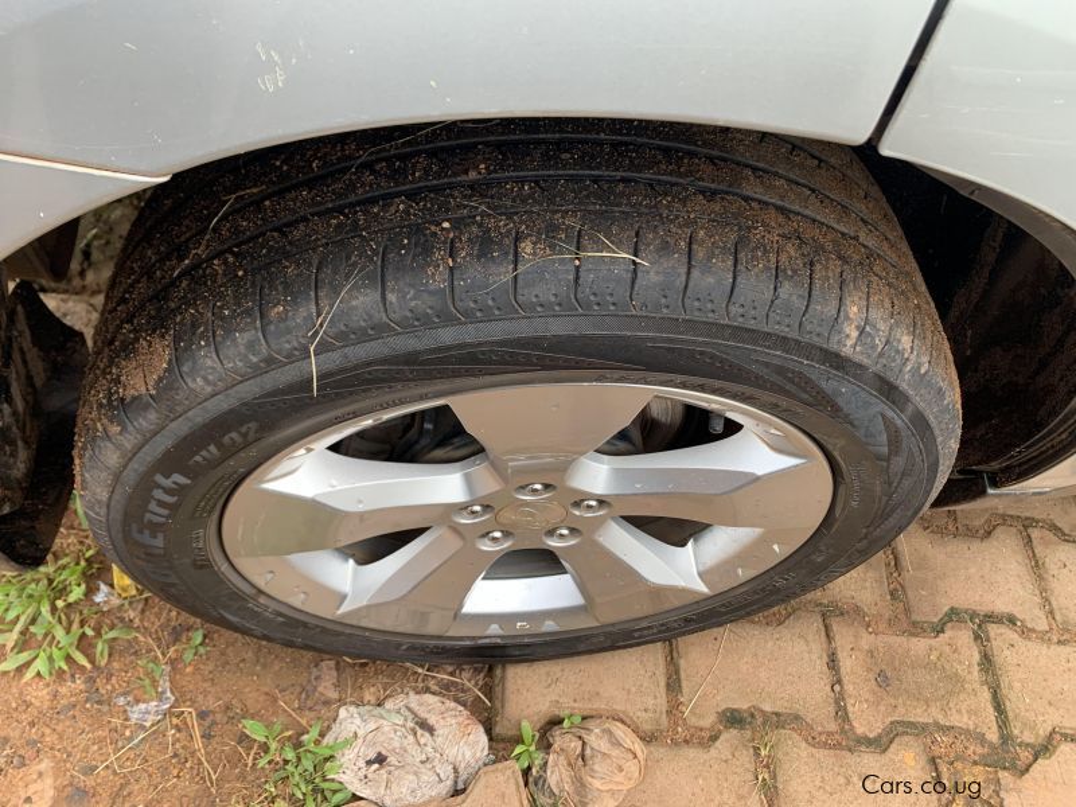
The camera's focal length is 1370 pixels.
The distance separating the black tire seen at (x=494, y=310) and the interlocking paving brick seen at (x=584, y=689) is roughly 55.1 cm.
The interlocking paving brick seen at (x=584, y=689) is at a depth of 137.1 cm.
In this image, the wheel center cap seen at (x=531, y=515) is behind the black tire seen at (x=494, y=310) by roughly 21.4 cm.
The distance of the wheel center cap seen at (x=531, y=515) from pixel (x=221, y=285) is about 34.3 cm.
Of the two, the tire sidewall seen at (x=502, y=355) and pixel (x=1026, y=470), the one nearest the camera is the tire sidewall seen at (x=502, y=355).
Pixel (x=689, y=102) lies at a distance from the tire sidewall seen at (x=502, y=355) of about 22.7 cm.
